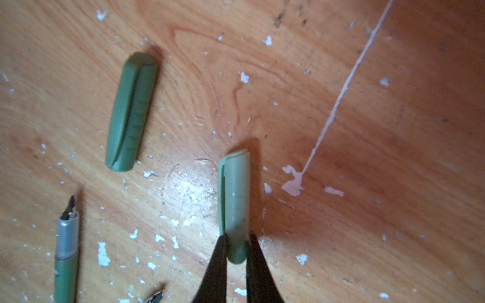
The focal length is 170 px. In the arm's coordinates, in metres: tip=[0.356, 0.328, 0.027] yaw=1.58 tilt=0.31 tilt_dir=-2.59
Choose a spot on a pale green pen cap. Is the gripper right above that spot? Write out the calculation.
Pale green pen cap: at (234, 199)
Where the gripper would land: (235, 243)
Error right in the image ≈ 0.000 m
Error up in the image ≈ 0.028 m
Image right, in the arm's axes = (cos(yaw), sin(yaw)) = (cos(1.58), sin(1.58)) = (-0.009, 1.000)
Image up, in the arm's axes = (-sin(yaw), cos(yaw)) = (-1.000, -0.009)
Move = error right · image right + error up · image up = 0.000 · (-0.009, 1.000) + 0.028 · (-1.000, -0.009) = (-0.028, 0.000) m
New position = tip + move = (0.356, 0.328) + (-0.028, 0.000) = (0.328, 0.328) m
Length of the move = √((-0.028)² + 0.000²) = 0.028 m
Lined up (within 0.02 m)? 0.028 ≥ 0.02, so no
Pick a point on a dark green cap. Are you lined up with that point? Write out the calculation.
Dark green cap: at (132, 113)
Where the gripper would land: (235, 243)
Error right in the image ≈ -0.049 m
Error up in the image ≈ 0.066 m
Image right, in the arm's axes = (cos(yaw), sin(yaw)) = (cos(1.58), sin(1.58)) = (-0.009, 1.000)
Image up, in the arm's axes = (-sin(yaw), cos(yaw)) = (-1.000, -0.009)
Move = error right · image right + error up · image up = -0.049 · (-0.009, 1.000) + 0.066 · (-1.000, -0.009) = (-0.066, -0.050) m
New position = tip + move = (0.356, 0.328) + (-0.066, -0.050) = (0.290, 0.278) m
Length of the move = √((-0.066)² + (-0.050)²) = 0.083 m
Lined up (within 0.02 m)? 0.083 ≥ 0.02, so no
